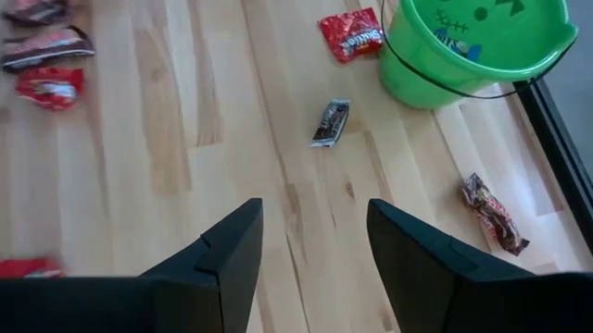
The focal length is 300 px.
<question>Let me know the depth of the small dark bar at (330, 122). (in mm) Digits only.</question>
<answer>352</answer>
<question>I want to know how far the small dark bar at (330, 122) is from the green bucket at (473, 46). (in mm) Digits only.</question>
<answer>204</answer>
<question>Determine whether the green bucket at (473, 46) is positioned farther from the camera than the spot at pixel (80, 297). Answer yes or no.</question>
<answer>Yes.</answer>
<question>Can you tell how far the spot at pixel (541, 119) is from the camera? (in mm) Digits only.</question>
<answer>394</answer>
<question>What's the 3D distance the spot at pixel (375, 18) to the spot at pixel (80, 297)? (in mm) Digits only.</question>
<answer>461</answer>
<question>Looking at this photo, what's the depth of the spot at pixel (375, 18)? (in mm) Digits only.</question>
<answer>417</answer>
